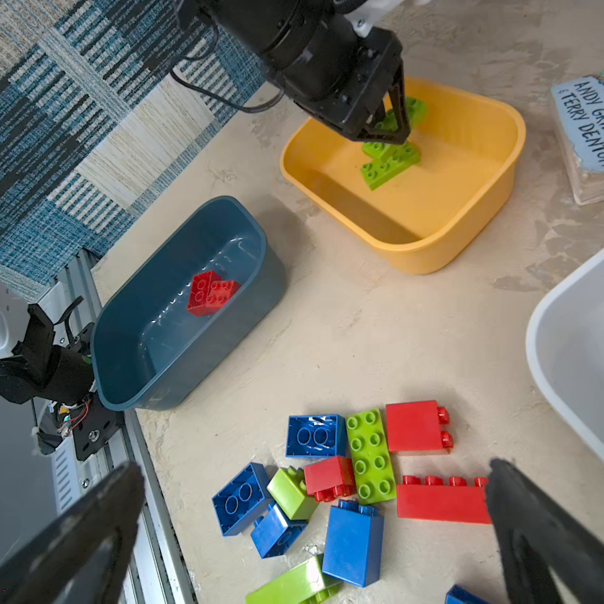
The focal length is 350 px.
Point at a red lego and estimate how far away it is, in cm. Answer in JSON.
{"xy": [417, 419], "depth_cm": 26.8}
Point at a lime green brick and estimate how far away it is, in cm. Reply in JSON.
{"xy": [364, 426], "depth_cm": 30.2}
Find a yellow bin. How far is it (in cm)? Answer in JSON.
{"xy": [427, 212], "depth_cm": 38.1}
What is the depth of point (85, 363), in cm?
47.6
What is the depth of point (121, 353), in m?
0.46
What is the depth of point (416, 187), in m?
0.40
